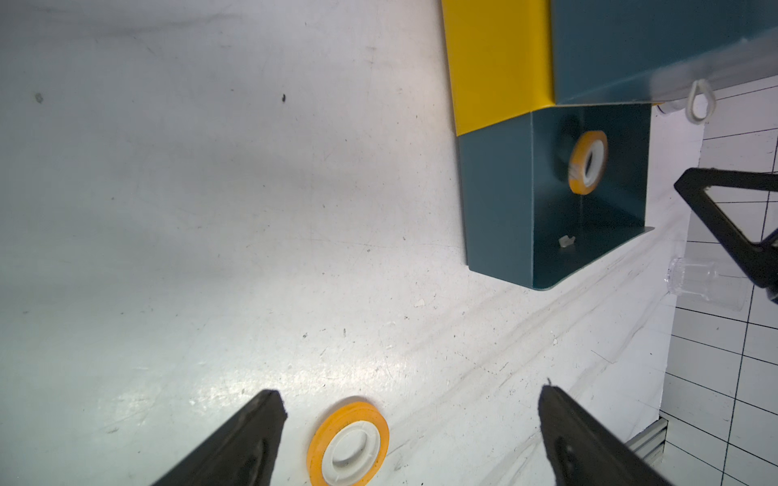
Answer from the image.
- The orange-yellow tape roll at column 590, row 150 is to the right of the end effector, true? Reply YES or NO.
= YES.
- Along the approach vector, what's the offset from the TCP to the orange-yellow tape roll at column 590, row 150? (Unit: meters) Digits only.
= 0.188
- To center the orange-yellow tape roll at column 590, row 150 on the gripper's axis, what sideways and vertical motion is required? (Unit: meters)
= right 0.170, up 0.047
